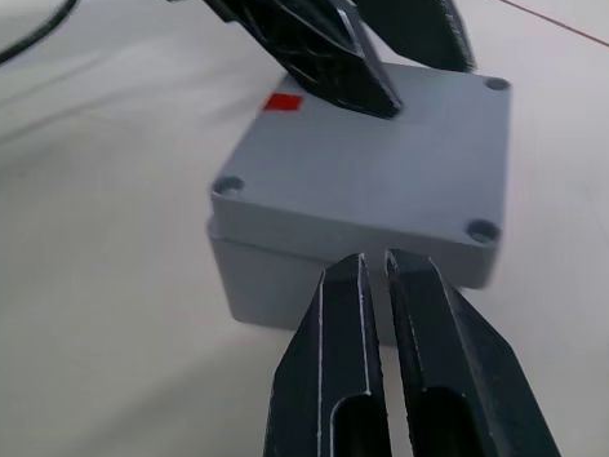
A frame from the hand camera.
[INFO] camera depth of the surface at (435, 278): 3.4 inches
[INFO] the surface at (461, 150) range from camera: 5.0 inches
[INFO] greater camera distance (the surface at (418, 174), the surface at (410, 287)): the surface at (418, 174)
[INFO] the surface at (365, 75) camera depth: 5.2 inches
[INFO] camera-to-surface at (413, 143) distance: 5.1 inches
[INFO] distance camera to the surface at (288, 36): 5.6 inches
